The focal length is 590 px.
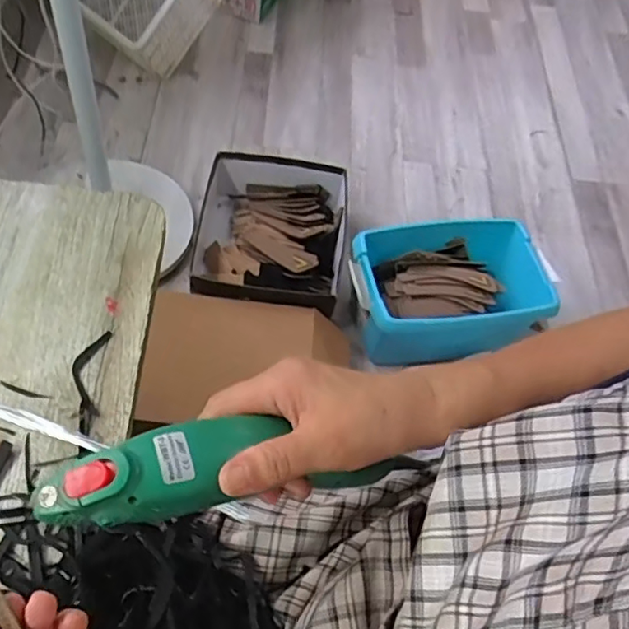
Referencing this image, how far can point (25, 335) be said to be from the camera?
1.540 ft

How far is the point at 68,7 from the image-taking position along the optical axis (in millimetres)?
872

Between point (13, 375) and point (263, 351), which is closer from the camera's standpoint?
point (13, 375)

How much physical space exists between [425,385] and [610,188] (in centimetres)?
144.1

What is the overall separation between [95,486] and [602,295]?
1297mm

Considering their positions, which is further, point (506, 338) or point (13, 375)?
point (506, 338)

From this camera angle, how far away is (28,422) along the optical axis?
422mm

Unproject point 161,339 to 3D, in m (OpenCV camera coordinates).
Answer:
(-0.295, 0.049, 1.111)

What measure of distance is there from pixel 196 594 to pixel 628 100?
1833 millimetres

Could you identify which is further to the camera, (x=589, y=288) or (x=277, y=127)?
(x=277, y=127)

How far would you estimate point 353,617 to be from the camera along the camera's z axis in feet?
1.080

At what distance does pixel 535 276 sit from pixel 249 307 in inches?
20.19

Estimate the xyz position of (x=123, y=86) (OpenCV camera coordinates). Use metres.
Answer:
(-0.509, -0.599, 1.572)

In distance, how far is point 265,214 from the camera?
1259 mm

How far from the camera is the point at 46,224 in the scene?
0.543 m

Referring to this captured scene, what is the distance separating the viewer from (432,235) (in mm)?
1151

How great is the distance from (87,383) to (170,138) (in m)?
1.070

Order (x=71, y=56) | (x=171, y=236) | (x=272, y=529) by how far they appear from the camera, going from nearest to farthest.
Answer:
(x=272, y=529) → (x=71, y=56) → (x=171, y=236)

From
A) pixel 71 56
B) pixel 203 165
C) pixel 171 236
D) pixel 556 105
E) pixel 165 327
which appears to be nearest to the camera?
pixel 71 56

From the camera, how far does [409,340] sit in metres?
1.051

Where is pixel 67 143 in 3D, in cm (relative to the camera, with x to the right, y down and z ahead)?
(-58.3, -40.0, 137.7)

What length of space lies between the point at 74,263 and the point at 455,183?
113.3cm

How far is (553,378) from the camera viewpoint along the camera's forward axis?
0.346 meters
